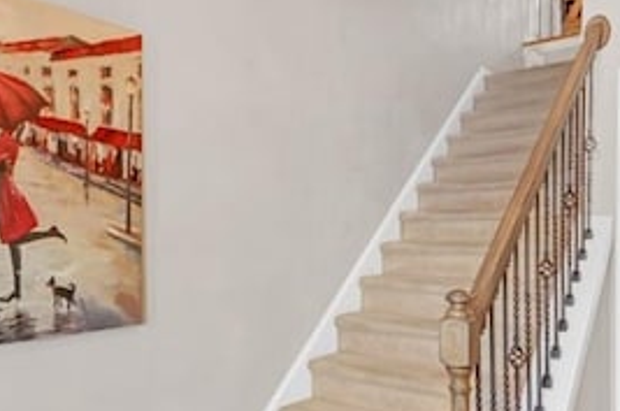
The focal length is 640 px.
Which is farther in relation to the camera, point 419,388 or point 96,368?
point 419,388

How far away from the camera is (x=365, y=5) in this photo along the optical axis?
10.7 feet

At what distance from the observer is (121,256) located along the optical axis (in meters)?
1.95

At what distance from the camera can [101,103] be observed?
1.91m

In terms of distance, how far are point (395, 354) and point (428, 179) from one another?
130 centimetres

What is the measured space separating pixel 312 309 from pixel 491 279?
125 centimetres

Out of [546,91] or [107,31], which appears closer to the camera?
[107,31]

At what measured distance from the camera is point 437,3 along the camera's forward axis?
13.1ft

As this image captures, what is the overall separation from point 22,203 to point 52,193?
0.09m

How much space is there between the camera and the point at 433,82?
153 inches

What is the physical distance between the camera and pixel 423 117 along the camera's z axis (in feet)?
12.3

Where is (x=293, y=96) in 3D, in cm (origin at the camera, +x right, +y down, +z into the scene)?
(-7, -45, 272)

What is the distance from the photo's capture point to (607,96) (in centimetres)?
288

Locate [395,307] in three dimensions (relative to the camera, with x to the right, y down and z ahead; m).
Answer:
(0.39, 0.48, 2.94)

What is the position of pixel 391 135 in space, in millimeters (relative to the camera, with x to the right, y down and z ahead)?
(426, -356, 3425)

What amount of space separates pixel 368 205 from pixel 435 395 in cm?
112

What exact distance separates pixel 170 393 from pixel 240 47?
1301mm

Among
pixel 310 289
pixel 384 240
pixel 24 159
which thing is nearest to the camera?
pixel 24 159

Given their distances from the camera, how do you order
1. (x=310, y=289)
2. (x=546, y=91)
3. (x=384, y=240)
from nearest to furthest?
1. (x=310, y=289)
2. (x=384, y=240)
3. (x=546, y=91)

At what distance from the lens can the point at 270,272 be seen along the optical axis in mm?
2556

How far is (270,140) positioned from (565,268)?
1.26 metres

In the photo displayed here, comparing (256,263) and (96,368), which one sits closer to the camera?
(96,368)

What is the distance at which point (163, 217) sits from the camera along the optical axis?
2.10 m
